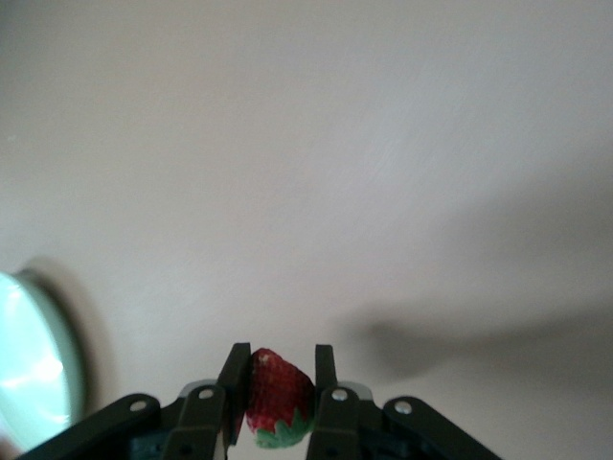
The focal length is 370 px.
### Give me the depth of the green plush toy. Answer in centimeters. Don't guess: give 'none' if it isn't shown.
none

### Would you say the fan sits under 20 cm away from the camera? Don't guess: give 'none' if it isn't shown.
none

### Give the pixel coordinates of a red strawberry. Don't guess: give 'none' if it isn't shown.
<276, 392>

